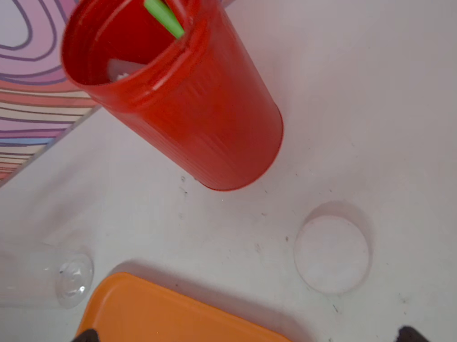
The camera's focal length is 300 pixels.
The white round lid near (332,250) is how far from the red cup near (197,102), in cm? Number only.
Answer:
14
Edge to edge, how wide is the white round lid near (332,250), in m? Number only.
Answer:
0.05
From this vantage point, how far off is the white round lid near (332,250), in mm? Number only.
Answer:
223
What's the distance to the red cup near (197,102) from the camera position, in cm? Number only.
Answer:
19
